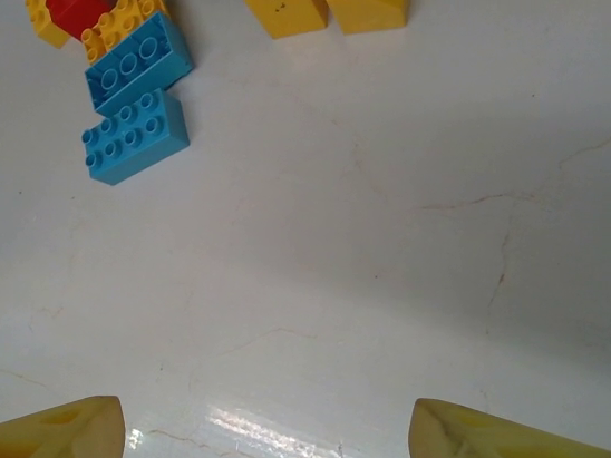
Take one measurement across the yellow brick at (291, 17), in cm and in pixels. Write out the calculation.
Actual span: about 3.6 cm
Opposite edges: (256, 17), (327, 17)
Span in the image = 327 - 256 = 71 px
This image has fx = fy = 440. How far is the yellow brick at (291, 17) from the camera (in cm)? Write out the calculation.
Distance = focal length * actual span / span in the image = 440 * 3.6 / 71 = 22.3 cm
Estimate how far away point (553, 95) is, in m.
0.178
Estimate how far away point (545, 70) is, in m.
0.180
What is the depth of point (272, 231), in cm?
23.0
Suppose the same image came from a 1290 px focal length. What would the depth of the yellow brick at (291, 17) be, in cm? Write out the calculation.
Distance = focal length * actual span / span in the image = 1290 * 3.6 / 71 = 65.4 cm
